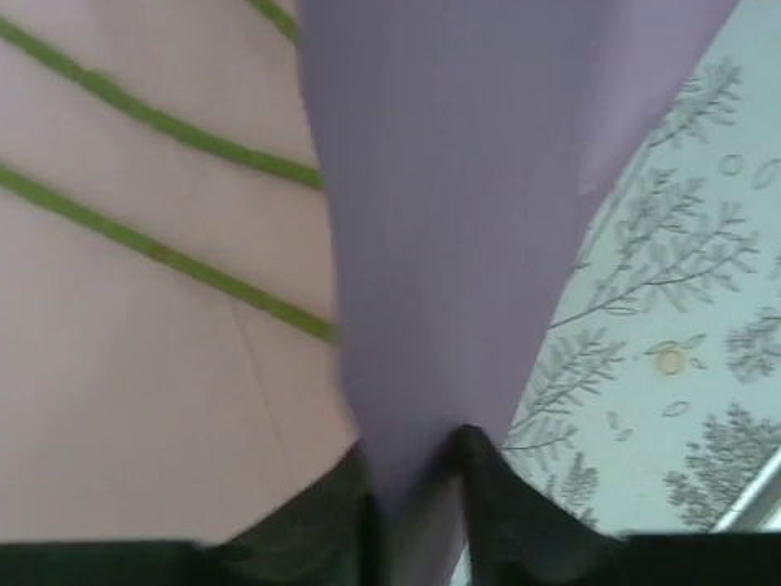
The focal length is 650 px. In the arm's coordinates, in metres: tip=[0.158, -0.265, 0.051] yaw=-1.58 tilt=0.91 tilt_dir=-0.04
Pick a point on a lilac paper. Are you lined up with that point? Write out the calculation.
Lilac paper: at (485, 93)
Spot straight below the gripper: (423, 421)
Error right in the picture ≈ 0.015 m
Error up in the picture ≈ 0.090 m
Picture right, in the arm's axes = (cos(yaw), sin(yaw)) = (cos(-1.58), sin(-1.58)) = (-0.009, -1.000)
Picture up, in the arm's axes = (-sin(yaw), cos(yaw)) = (1.000, -0.009)
Move = error right × picture right + error up × picture up = 0.015 × (-0.009, -1.000) + 0.090 × (1.000, -0.009) = (0.090, -0.016) m
Target = tip + move = (0.158, -0.265) + (0.090, -0.016) = (0.248, -0.281) m
Distance to move = √(0.090² + (-0.016)²) = 0.091 m
Lined up (within 0.02 m)? 0.091 ≥ 0.02, so no
